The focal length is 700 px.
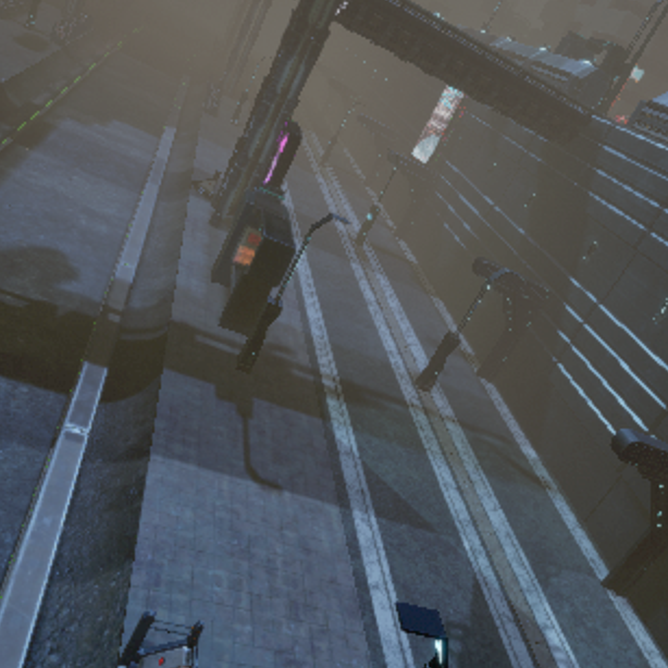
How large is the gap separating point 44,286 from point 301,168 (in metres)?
31.1

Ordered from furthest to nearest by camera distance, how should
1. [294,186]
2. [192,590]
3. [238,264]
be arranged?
[294,186], [238,264], [192,590]

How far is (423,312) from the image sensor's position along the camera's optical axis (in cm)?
3542

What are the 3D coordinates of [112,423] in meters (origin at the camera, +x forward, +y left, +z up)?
(18.31, 5.74, -2.32)

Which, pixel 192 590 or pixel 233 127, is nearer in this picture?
pixel 192 590

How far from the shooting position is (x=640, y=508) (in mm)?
21425

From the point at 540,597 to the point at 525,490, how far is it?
538cm

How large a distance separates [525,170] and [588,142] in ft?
16.4

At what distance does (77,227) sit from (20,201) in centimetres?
228

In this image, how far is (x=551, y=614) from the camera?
59.8 ft

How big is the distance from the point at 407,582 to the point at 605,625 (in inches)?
255

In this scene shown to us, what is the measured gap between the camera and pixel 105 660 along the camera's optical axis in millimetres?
11931

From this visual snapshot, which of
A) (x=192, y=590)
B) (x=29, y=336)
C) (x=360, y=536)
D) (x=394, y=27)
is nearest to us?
(x=192, y=590)

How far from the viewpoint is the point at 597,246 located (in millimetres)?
27855

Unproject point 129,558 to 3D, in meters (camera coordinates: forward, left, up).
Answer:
(13.83, 4.00, -4.41)

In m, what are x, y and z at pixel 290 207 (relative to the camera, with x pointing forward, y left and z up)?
(40.72, 2.47, 7.34)

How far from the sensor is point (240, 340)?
23523 millimetres

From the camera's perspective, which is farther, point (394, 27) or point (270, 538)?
point (394, 27)

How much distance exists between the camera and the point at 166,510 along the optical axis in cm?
1516

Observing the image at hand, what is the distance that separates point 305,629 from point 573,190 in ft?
77.3

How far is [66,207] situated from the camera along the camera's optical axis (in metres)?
29.0

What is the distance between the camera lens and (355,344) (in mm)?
27749

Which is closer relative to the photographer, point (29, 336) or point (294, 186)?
point (29, 336)
